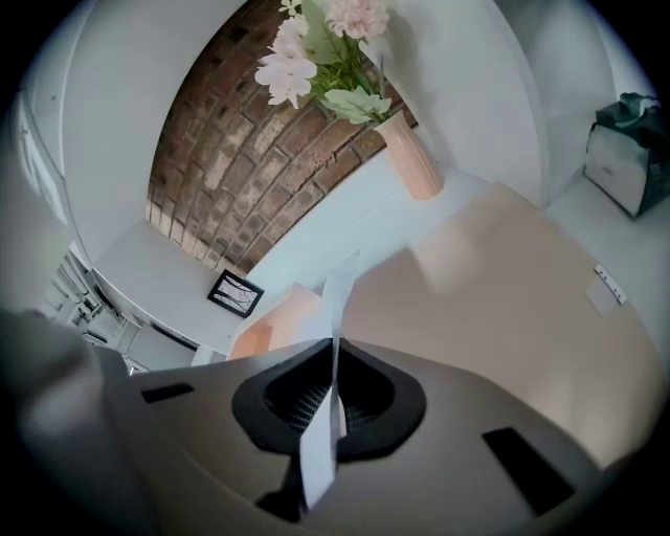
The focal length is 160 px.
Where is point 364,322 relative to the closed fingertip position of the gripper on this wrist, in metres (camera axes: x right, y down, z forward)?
(0.043, 0.016, 0.070)

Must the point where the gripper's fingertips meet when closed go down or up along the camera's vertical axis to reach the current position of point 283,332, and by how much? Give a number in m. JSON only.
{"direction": "down", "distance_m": 0.081}

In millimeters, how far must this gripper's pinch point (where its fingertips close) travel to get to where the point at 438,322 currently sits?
100

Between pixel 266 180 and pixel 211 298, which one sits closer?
pixel 266 180

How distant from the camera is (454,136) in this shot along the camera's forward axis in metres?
0.15

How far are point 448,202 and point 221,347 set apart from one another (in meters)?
0.64

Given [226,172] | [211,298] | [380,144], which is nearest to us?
[380,144]

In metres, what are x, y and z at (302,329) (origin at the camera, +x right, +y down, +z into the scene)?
(-0.055, 0.111, 0.252)

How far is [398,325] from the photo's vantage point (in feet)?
0.48

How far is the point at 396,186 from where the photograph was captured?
0.28 meters

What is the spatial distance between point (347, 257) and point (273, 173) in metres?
0.29

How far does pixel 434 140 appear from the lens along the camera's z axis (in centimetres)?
20.7

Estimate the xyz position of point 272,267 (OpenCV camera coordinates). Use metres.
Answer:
(-0.186, 0.010, 0.457)

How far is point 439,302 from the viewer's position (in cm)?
13.0

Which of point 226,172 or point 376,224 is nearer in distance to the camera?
point 376,224

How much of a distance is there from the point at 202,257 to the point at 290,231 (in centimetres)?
46.7

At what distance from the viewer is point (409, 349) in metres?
0.12

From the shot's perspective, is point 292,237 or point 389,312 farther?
point 292,237

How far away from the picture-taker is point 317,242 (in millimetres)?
383

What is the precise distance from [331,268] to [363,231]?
0.09 m

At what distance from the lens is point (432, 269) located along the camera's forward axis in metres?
0.15

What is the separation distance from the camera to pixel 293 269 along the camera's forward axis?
44.1 centimetres

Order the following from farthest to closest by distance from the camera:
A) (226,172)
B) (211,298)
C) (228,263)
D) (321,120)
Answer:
(228,263), (211,298), (226,172), (321,120)

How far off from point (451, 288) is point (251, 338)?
0.35 meters

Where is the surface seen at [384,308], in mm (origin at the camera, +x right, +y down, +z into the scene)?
(57, 50, 170)

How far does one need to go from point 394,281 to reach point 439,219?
0.10m

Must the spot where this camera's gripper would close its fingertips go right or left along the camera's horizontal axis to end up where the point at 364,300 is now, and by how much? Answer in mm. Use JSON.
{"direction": "right", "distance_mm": 46}
